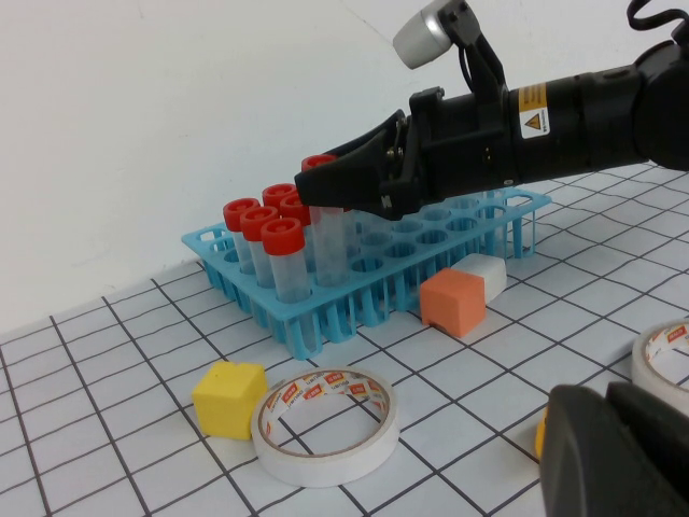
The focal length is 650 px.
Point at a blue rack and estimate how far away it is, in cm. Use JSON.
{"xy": [424, 242], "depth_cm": 55.3}
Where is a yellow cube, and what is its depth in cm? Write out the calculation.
Location: (226, 397)
Edges: (224, 436), (233, 363)
Span in the image = √((233 − 224)² + (436 − 363)²) = 74 px
True span ≈ 4.7 cm
Distance from the camera = focal length × true span ÷ span in the image = 650 × 4.7 ÷ 74 = 41.3 cm
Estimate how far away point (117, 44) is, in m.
0.59
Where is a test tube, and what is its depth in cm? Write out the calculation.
Location: (252, 220)
Edges: (259, 207), (259, 284)
Span in the image = 284 − 207 = 77 px
True span ≈ 5.9 cm
Distance from the camera = focal length × true span ÷ span in the image = 650 × 5.9 ÷ 77 = 49.8 cm
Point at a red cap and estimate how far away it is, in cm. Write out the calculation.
Location: (283, 234)
Edges: (263, 240), (303, 233)
Span in the image = √((303 − 263)² + (240 − 233)²) = 41 px
True span ≈ 2.7 cm
Distance from the camera = focal length × true span ÷ span in the image = 650 × 2.7 ÷ 41 = 42.8 cm
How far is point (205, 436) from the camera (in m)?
0.43
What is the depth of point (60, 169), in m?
0.60
